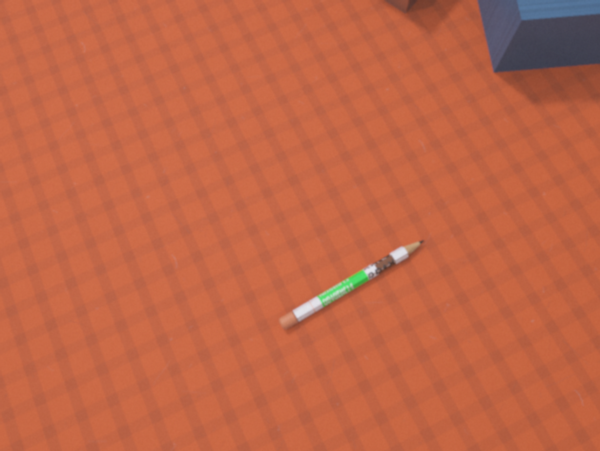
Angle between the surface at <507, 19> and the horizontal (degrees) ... 90
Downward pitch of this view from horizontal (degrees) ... 72
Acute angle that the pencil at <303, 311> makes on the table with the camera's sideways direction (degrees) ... 30
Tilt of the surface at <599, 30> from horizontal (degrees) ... 90
